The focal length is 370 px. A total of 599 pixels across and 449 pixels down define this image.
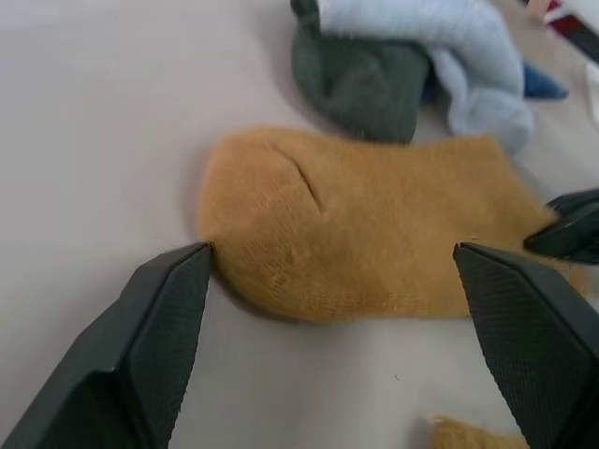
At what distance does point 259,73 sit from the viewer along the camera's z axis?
6.83 inches

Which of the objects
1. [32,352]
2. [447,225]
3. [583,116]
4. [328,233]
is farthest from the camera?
[583,116]

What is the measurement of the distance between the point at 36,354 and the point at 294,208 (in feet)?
0.229

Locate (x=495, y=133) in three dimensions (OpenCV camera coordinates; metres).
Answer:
(0.114, -0.056, 0.213)

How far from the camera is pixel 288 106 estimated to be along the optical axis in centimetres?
17.0

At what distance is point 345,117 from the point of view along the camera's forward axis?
0.157 metres

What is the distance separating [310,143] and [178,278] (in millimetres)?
72

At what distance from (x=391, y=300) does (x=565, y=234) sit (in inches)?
4.16

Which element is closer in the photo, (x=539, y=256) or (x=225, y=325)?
(x=225, y=325)

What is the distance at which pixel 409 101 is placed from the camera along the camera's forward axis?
0.169 m

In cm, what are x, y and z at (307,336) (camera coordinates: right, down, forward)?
(0.2, 3.2, 10.8)

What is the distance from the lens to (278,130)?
124mm

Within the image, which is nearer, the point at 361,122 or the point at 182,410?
the point at 182,410

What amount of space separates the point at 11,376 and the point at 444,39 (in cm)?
21.2

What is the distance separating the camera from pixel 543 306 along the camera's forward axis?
2.62 inches

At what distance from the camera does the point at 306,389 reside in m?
0.103

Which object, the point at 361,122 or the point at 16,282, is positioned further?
the point at 361,122

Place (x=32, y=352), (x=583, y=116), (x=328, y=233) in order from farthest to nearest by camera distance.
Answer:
1. (x=583, y=116)
2. (x=328, y=233)
3. (x=32, y=352)

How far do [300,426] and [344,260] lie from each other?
0.155 feet

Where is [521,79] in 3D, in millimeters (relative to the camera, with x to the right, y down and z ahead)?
(134, -92, 221)

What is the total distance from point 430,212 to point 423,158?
0.027m

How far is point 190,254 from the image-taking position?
8.8 centimetres

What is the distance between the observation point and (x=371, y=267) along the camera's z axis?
0.117 meters
